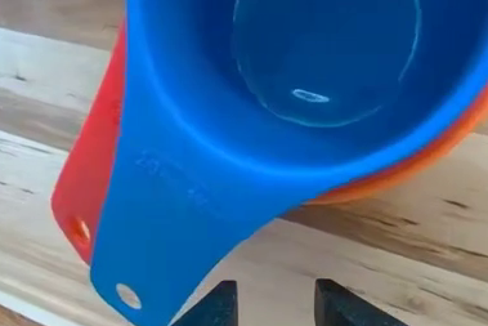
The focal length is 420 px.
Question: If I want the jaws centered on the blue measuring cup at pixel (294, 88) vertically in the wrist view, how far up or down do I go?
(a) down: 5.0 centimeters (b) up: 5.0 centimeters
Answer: b

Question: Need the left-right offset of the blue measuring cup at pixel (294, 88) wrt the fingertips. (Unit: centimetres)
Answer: Right: 0.6 centimeters

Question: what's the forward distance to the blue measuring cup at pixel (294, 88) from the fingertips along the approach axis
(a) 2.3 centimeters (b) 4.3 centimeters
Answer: b

